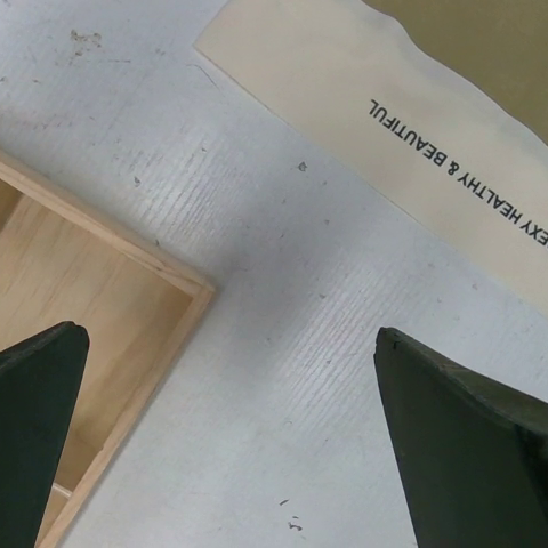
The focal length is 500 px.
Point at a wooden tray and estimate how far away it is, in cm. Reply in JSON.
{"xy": [31, 263], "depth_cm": 25.6}
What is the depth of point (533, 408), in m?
0.083
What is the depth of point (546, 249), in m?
0.267
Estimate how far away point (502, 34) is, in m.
0.252
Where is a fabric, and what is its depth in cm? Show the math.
Position in the image: (337, 71)
Endpoints: (411, 213), (495, 104)
Apparent size = sqrt((495 - 411)^2 + (213 - 104)^2) = 138 px
Physical size ≈ 7.2 cm
Depth = focal length * physical size / apparent size = 500 * 7.2 / 138 = 26.1 cm
